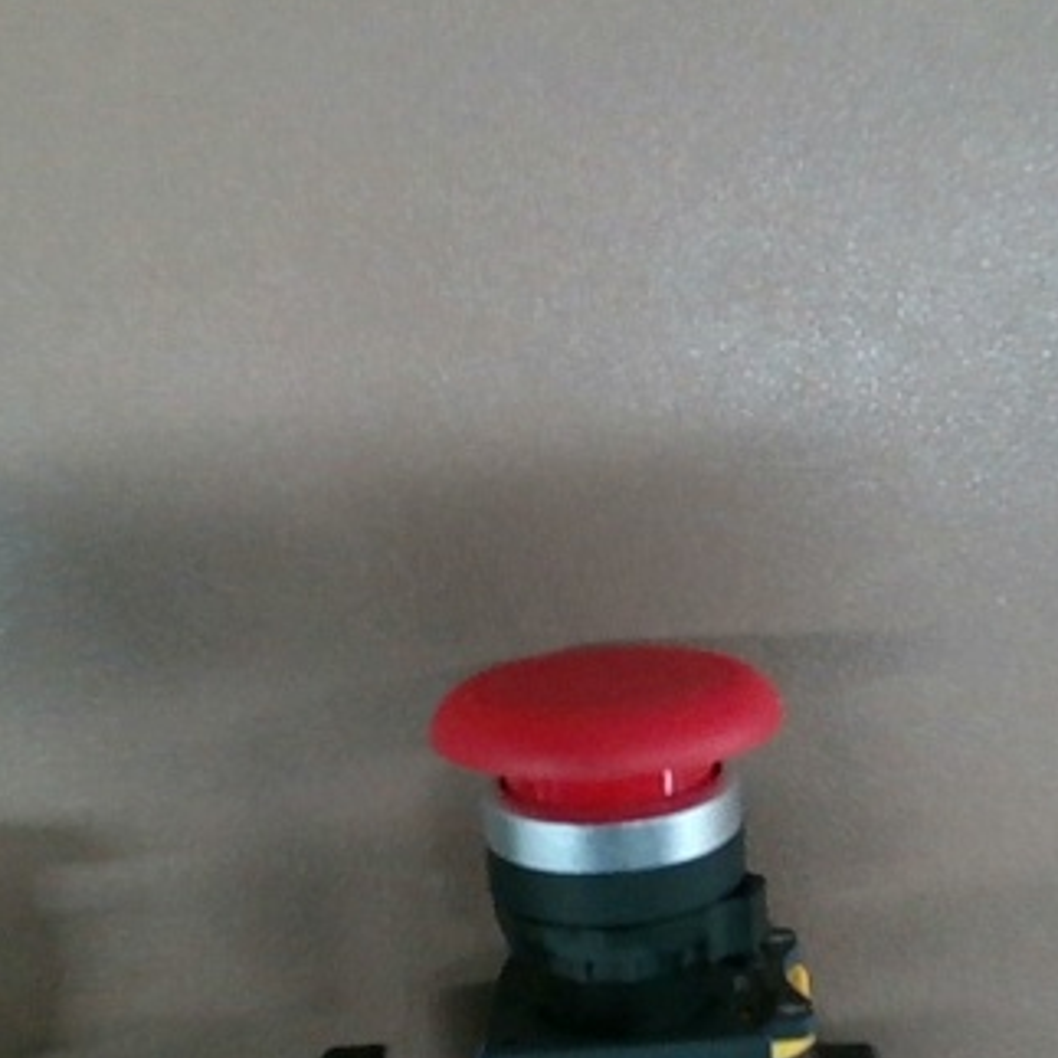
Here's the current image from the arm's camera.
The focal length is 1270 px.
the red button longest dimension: 37 mm
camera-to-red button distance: 133 mm
